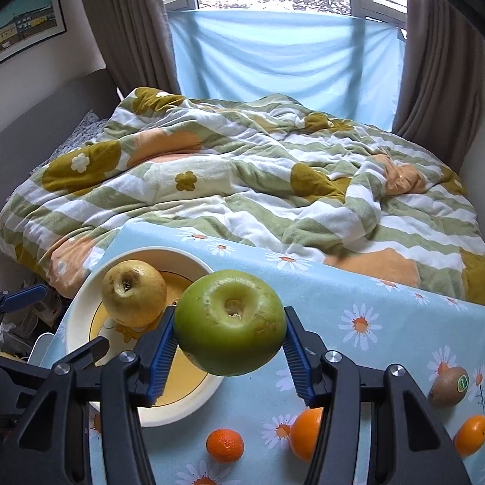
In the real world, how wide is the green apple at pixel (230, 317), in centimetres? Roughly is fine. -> 5 centimetres
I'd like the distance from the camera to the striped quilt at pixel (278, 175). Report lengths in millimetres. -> 594 millimetres
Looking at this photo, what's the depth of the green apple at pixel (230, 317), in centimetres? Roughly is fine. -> 9 centimetres
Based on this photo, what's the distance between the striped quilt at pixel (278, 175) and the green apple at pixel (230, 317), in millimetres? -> 577 millimetres
